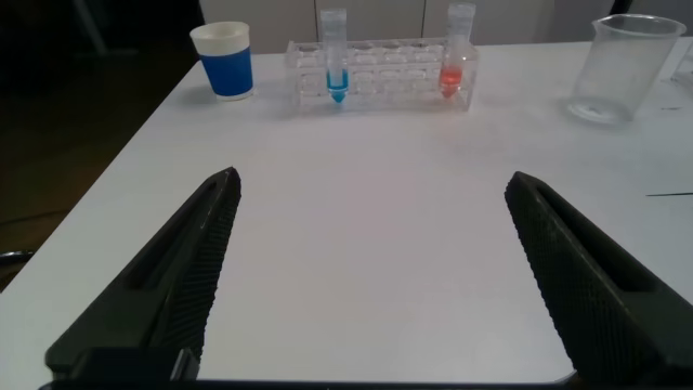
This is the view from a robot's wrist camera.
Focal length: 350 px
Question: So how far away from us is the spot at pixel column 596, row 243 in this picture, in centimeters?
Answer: 8.4 cm

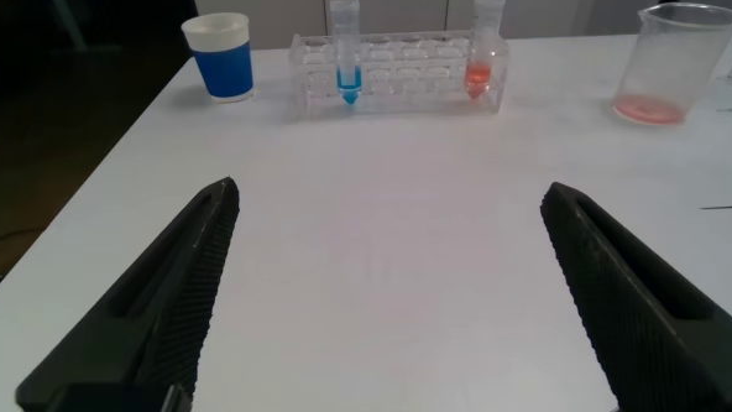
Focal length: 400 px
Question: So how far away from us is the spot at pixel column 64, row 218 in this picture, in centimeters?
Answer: 34.3 cm

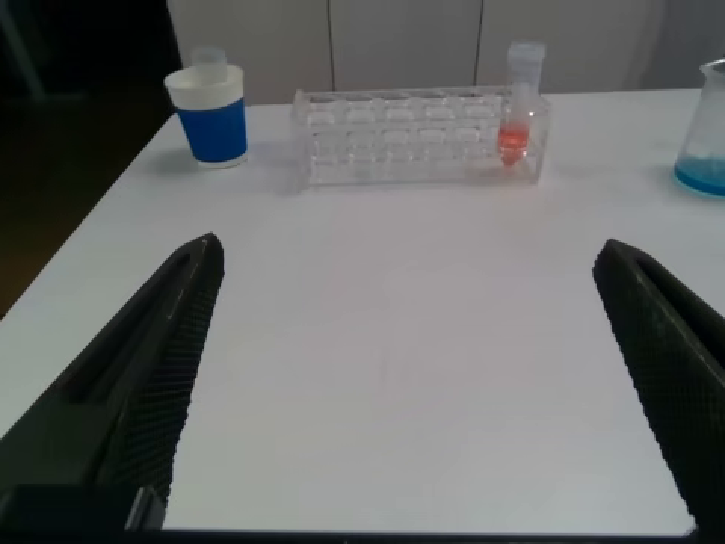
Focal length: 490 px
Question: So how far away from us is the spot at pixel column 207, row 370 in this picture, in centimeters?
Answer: 30.8 cm

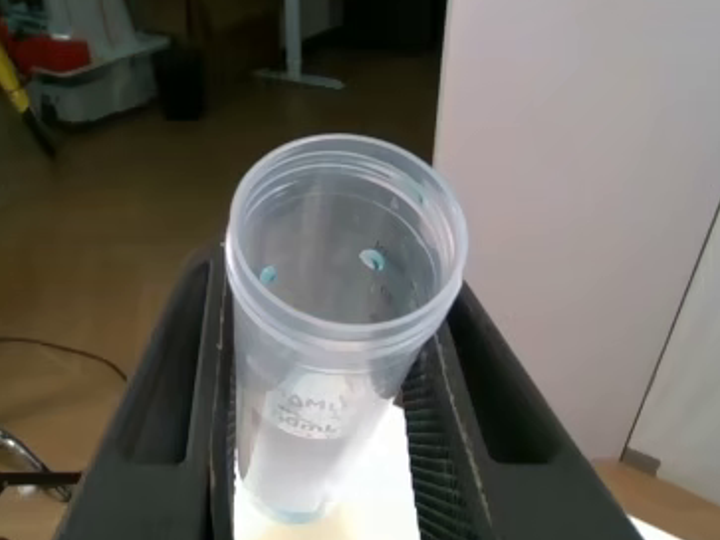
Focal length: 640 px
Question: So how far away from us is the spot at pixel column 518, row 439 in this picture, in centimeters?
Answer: 8.7 cm

